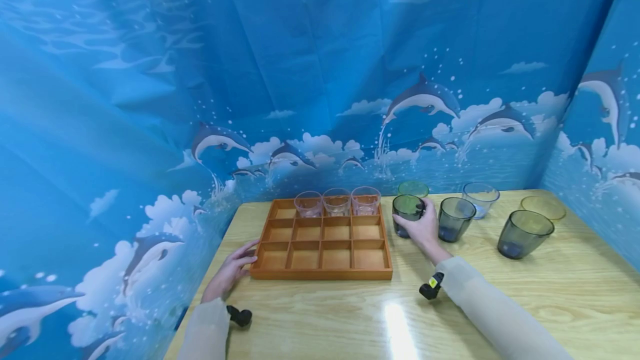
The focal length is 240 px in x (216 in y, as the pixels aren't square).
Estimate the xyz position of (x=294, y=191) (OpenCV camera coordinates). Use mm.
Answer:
(-91, 43, 809)

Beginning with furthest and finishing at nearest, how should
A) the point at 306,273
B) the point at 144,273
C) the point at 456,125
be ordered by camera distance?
1. the point at 456,125
2. the point at 306,273
3. the point at 144,273

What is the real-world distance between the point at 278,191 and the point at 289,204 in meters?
0.06

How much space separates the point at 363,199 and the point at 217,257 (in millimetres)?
476

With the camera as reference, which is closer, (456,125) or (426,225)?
(426,225)

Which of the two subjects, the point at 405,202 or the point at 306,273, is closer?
the point at 306,273

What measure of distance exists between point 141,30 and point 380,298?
2.554ft

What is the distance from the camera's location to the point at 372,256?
61.4 cm

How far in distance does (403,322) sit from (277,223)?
428 mm

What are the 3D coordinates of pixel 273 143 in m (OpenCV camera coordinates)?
(-0.141, -0.121, 0.707)

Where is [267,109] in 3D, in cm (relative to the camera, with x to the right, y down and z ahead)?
(-14.5, -21.3, 64.3)

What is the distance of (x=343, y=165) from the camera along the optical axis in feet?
2.40

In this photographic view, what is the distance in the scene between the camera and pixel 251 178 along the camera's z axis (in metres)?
0.80

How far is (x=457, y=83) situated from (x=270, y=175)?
58.8 centimetres

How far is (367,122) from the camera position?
621 mm

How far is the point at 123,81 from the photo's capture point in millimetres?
414

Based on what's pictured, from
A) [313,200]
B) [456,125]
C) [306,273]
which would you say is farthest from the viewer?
[313,200]

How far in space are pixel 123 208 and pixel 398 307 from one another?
58.1cm

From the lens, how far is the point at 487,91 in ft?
1.91

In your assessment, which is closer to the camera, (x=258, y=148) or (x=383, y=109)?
(x=383, y=109)

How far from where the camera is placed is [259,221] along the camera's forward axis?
0.77 metres

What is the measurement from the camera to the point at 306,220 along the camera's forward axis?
2.324ft

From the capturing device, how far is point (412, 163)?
711mm
